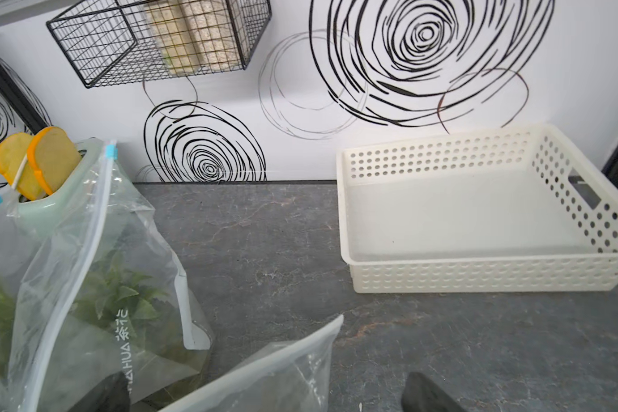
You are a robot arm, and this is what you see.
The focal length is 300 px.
Tell me the sideways offset of the bag at [109, 313] relative to the end effector. Tell me briefly. -> 14.7 cm to the left, roughly.
What advance is still needed to bring the fingertips level with the bag at [109, 313]? Tell me briefly. -> Looks like 14.7 cm.
